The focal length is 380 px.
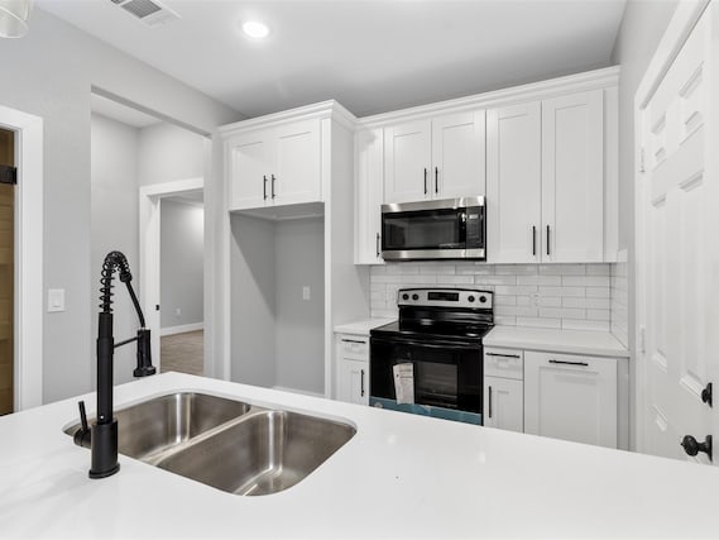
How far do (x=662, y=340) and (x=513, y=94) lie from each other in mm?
1774

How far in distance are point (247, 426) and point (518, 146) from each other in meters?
2.28

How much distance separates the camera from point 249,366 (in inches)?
134

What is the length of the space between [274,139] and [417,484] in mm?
2708

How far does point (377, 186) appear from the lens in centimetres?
292

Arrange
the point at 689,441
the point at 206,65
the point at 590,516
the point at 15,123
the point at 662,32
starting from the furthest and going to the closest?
the point at 206,65
the point at 15,123
the point at 662,32
the point at 689,441
the point at 590,516

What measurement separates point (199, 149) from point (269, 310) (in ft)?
5.47

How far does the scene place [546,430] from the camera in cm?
213

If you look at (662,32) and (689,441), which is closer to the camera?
(689,441)

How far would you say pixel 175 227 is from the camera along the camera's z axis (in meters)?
6.78

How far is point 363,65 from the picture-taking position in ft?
8.71

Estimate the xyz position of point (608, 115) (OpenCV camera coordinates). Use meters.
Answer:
(1.47, -0.91, 2.24)

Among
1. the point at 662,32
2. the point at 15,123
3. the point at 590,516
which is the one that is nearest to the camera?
the point at 590,516

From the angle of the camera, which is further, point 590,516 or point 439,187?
point 439,187

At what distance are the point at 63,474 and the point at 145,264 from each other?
3480mm

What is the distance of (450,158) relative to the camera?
2.67 metres

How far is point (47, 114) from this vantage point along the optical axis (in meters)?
2.07

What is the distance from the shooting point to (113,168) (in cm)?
377

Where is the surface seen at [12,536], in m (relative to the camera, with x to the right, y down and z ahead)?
(-0.56, 0.43, 0.63)

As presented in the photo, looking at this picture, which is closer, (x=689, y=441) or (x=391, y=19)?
(x=689, y=441)

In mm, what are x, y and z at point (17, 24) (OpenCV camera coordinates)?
(-924, -662, 1045)

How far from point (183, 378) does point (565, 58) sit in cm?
293

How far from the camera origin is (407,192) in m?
2.81
